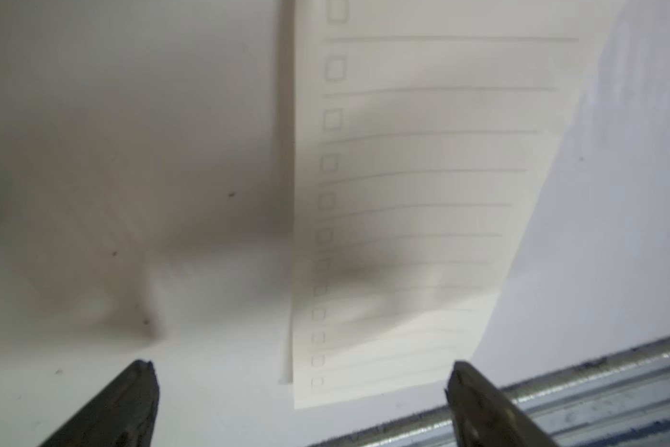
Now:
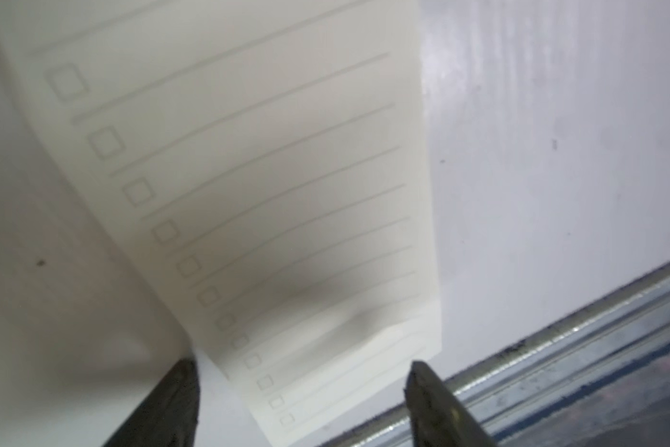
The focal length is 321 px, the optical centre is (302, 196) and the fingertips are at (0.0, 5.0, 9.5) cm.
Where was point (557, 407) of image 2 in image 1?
[625, 438]
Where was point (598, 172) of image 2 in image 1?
out of view
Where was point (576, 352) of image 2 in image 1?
[658, 382]
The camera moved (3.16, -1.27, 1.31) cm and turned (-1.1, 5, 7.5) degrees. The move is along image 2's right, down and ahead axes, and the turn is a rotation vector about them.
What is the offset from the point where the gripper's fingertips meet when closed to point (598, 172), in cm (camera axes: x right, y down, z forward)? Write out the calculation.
Match in image 1: out of view, so can't triangulate
Depth ≈ 9.7 cm
Right of the camera = (x − centre x) × depth / focal length = (598 − 302) × 9.7 / 321 = 8.9 cm
Down from the camera = (y − centre y) × depth / focal length = (172 − 196) × 9.7 / 321 = -0.7 cm
From the fingertips = (right, down, depth) − fingertips = (8.9, -0.7, 9.7) − (0.0, 5.0, 9.5) = (8.9, -5.7, 0.2) cm
Is that point where the fingertips would close? no
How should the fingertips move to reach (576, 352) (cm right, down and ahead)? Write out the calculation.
Match in image 1: (658, 382)
Lens distortion: small
Corrected for the turn = (658, 382) rotated by (1.1, -5, -7.5) degrees = (616, 317)
Parallax in x = 616 − 576 = 40 px
Pixels from centre = 616 − 302 = 314 px
Depth = (focal length × move right − pixels from centre × move ahead) / parallax = (321 × 3.16 − 314 × 1.31) / 40 = (1014.36 − 411.34) / 40 = 603.02 / 40 = 15.1 cm
Right of the camera ≈ 12.9 cm
Down from the camera ≈ 6.8 cm
From the fingertips = (right, down, depth) − fingertips = (12.9, 6.8, 15.1) − (0.0, 5.0, 9.5) = (12.9, 1.8, 5.6) cm
Is that point where the fingertips would close? no
